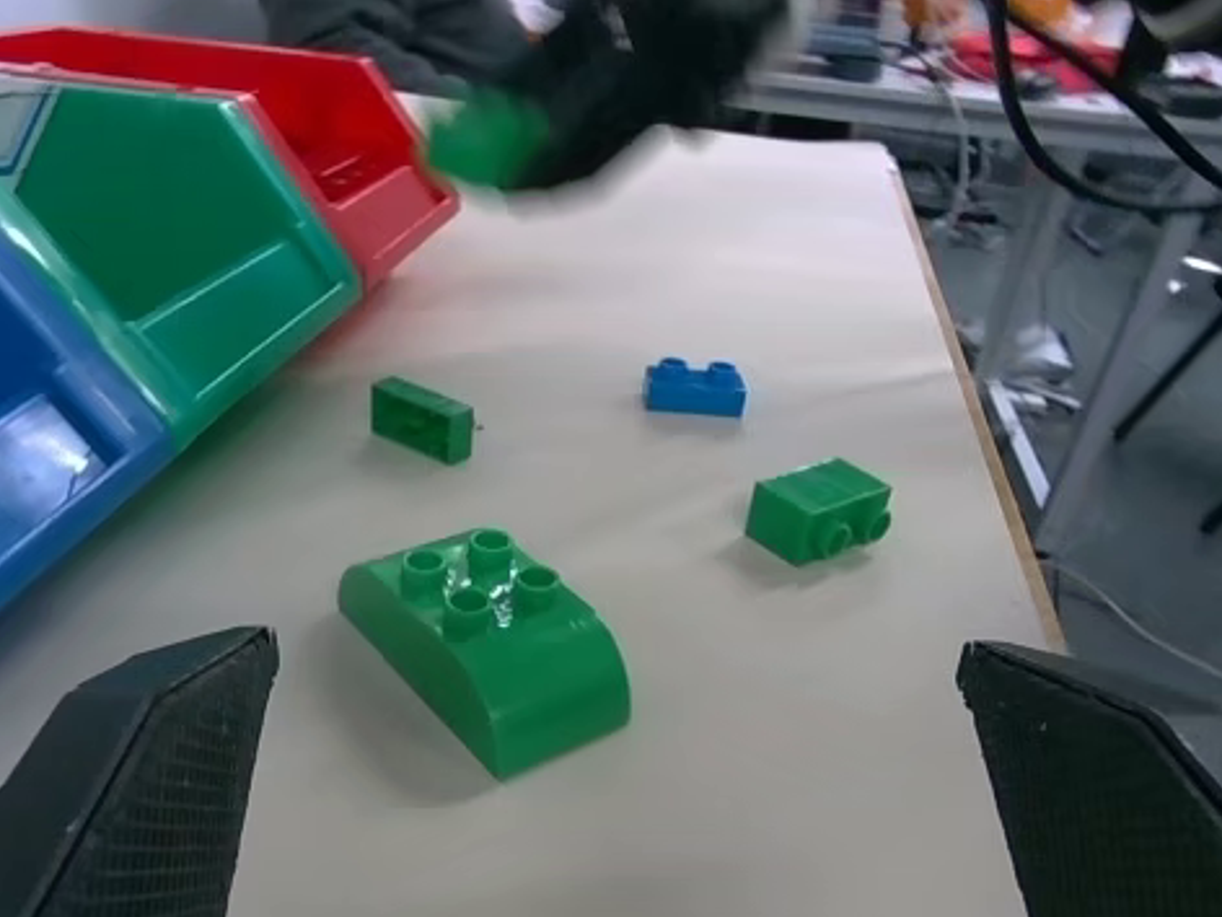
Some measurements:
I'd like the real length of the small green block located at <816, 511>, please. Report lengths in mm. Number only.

37

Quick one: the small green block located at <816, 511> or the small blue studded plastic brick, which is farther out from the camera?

small blue studded plastic brick

